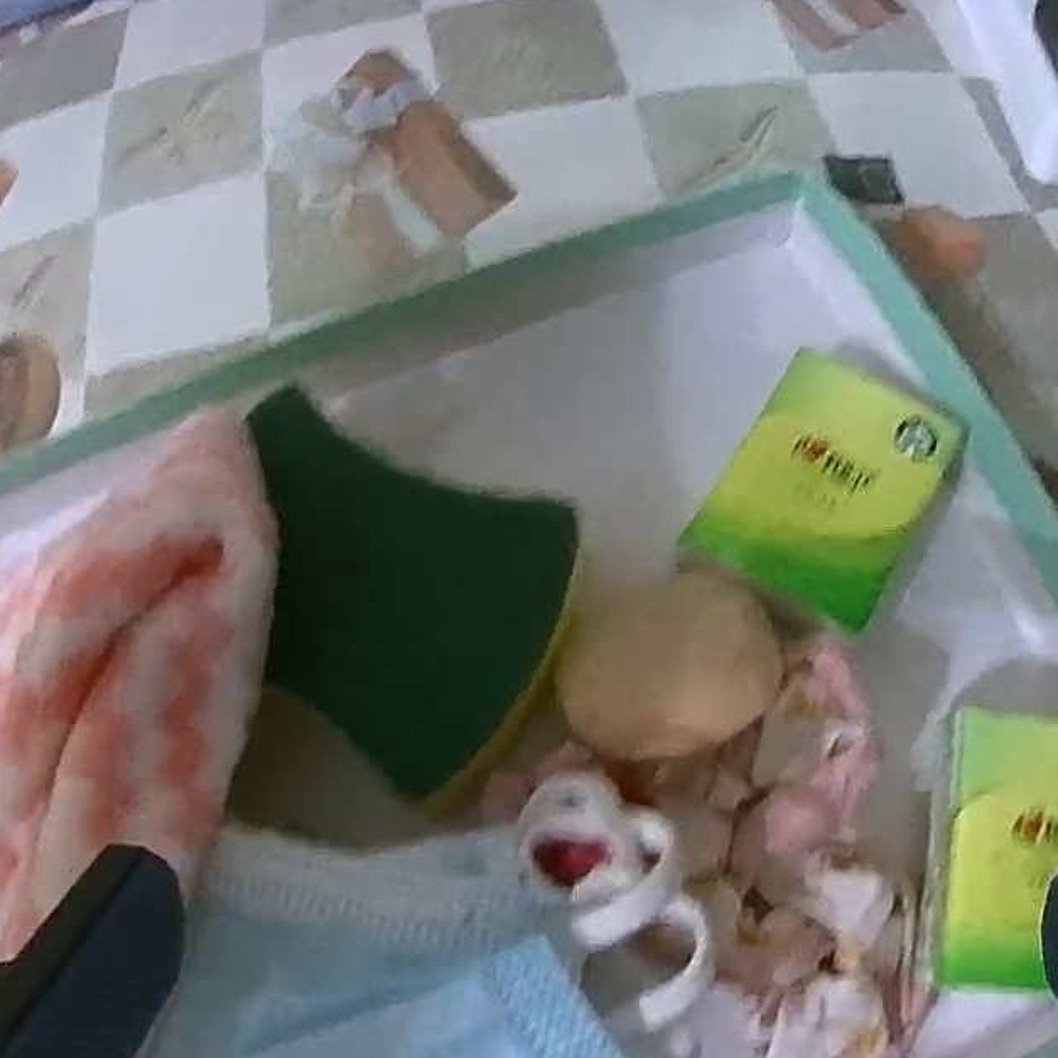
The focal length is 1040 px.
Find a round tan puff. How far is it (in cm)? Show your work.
Location: (672, 662)
Edge pixels: (558, 701), (775, 636)
Size in pixels = sqrt((775 - 558)**2 + (701 - 636)**2) = 227 px
True size ~ 4.7 cm
Distance = focal length * true size / size in pixels = 1040 * 4.7 / 227 = 21.5 cm
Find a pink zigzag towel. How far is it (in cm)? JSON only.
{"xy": [115, 645], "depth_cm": 18.3}
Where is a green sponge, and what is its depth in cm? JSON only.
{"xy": [419, 594], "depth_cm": 22.1}
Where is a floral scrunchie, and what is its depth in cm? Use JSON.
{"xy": [807, 864], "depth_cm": 20.3}
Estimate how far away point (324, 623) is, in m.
0.219
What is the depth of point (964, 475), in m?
0.256
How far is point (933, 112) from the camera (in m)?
0.322
